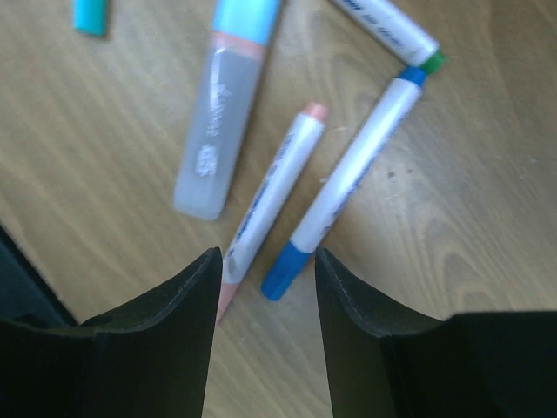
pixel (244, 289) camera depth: 0.177 metres
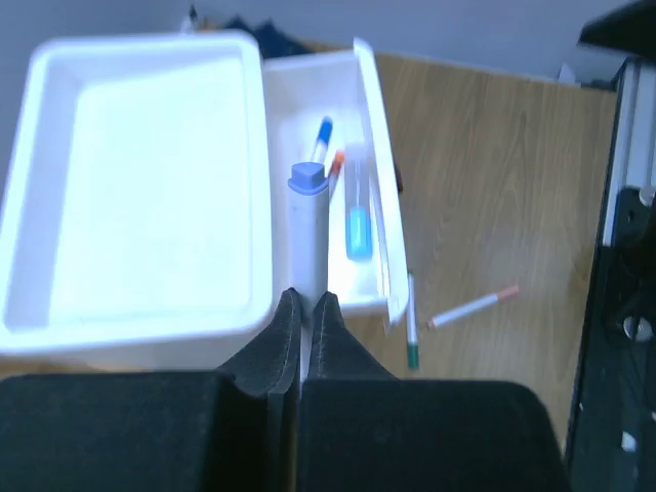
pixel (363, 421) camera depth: 0.032 metres
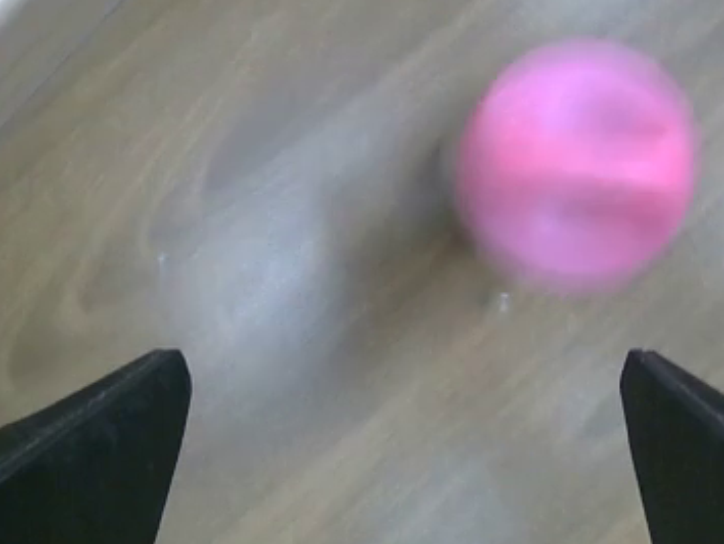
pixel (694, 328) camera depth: 0.259 metres
